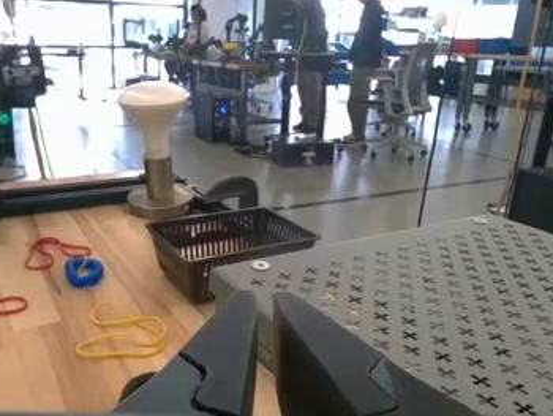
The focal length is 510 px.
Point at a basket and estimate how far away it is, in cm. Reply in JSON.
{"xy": [201, 242], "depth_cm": 58.5}
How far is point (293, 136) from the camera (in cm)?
461.0
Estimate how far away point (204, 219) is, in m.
0.578
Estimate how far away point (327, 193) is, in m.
3.814
